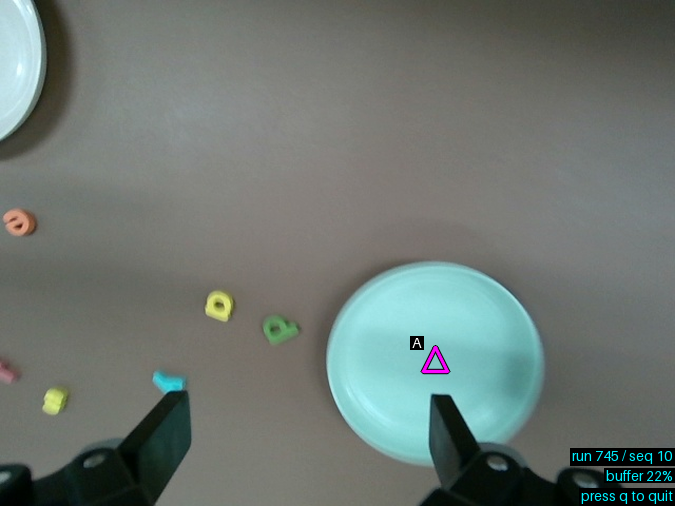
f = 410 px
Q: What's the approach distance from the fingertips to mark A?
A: around 233 mm
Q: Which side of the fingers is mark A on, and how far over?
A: right: 107 mm
